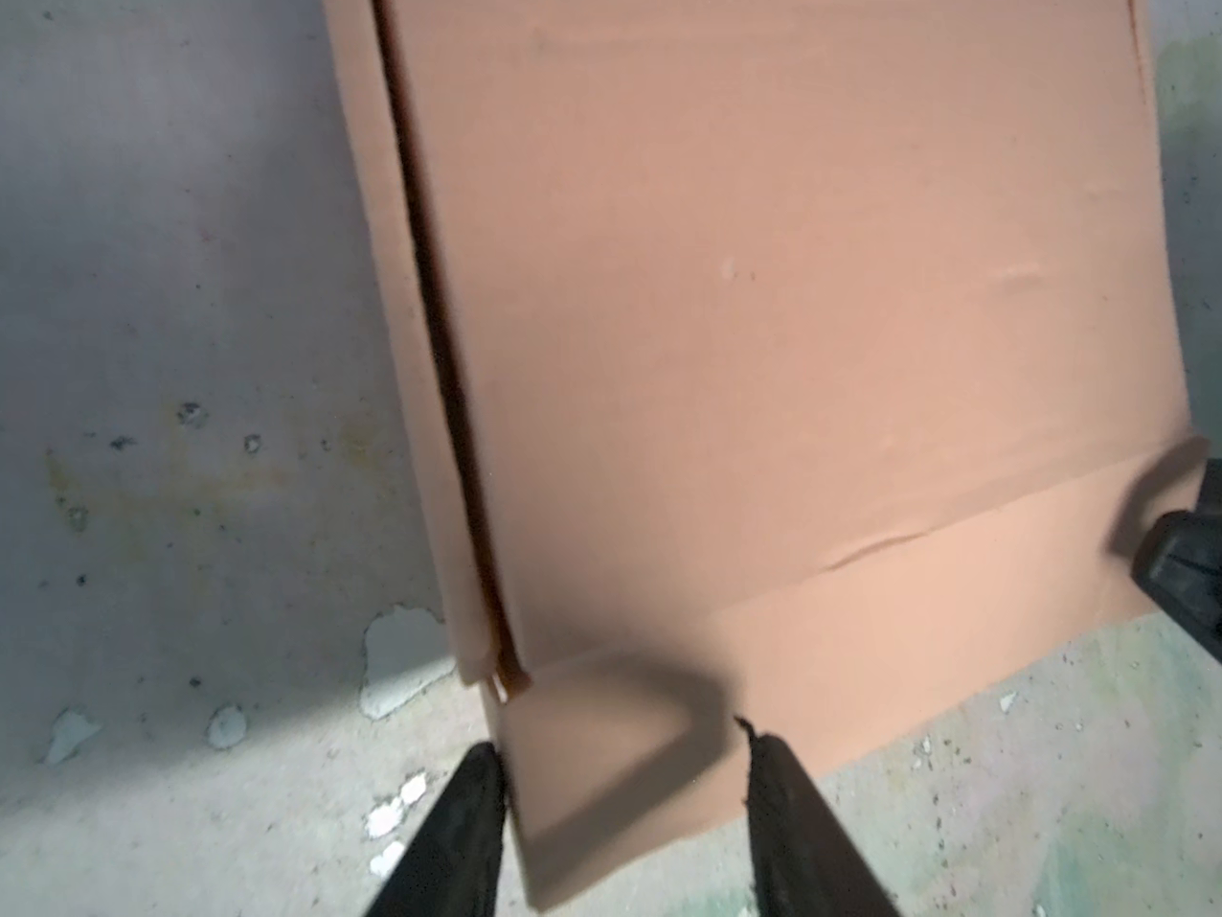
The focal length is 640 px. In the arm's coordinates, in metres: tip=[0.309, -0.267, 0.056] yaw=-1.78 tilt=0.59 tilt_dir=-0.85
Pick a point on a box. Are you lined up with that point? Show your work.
Box: at (776, 215)
Spot straight below the gripper: (629, 748)
Gap right in the image ≈ 0.022 m
Gap up in the image ≈ 0.074 m
Image right, in the arm's axes = (cos(yaw), sin(yaw)) = (cos(-1.78), sin(-1.78)) = (-0.208, -0.978)
Image up, in the arm's axes = (-sin(yaw), cos(yaw)) = (0.978, -0.208)
Move = gap right × image right + gap up × image up = 0.022 × (-0.208, -0.978) + 0.074 × (0.978, -0.208) = (0.068, -0.037) m
Goal = tip + move = (0.309, -0.267) + (0.068, -0.037) = (0.377, -0.304) m
Distance to move = √(0.068² + (-0.037)²) = 0.077 m
Lined up (within 0.02 m)? 0.077 ≥ 0.02, so no
